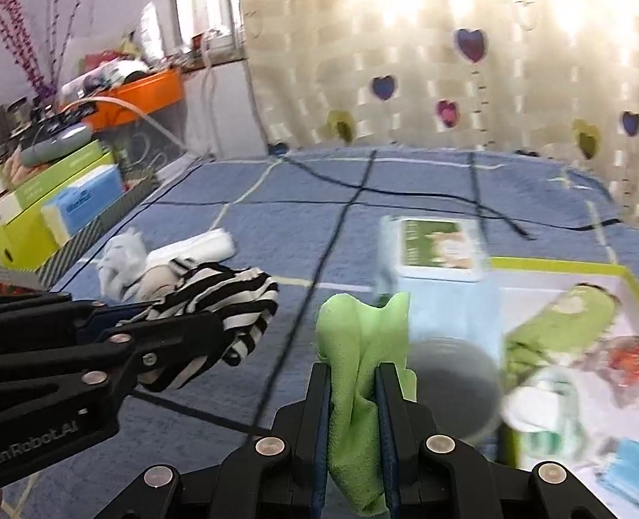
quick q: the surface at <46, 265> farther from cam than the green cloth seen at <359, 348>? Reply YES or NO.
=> YES
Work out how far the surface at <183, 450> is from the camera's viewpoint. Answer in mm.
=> 214 mm
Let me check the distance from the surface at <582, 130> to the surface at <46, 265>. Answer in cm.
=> 89.7 cm
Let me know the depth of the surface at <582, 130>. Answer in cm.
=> 50.7 cm
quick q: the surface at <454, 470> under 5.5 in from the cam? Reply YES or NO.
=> YES
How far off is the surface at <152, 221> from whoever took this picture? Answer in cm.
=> 50.3 cm
